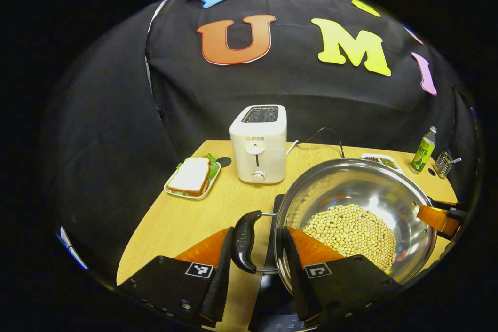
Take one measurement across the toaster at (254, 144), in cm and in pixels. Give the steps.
True span ≈ 10.7 cm
Opposite edges: (232, 144), (286, 144)
Apparent span = 286 - 232 = 54 px
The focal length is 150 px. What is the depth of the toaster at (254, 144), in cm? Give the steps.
Distance from the camera = focal length · true span / apparent span = 150 · 10.7 / 54 = 29.7 cm
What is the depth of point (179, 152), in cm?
65.3
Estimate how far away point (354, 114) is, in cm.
51.9
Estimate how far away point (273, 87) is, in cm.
48.5
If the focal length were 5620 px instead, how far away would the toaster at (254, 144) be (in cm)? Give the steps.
Distance from the camera = focal length · true span / apparent span = 5620 · 10.7 / 54 = 1113.6 cm
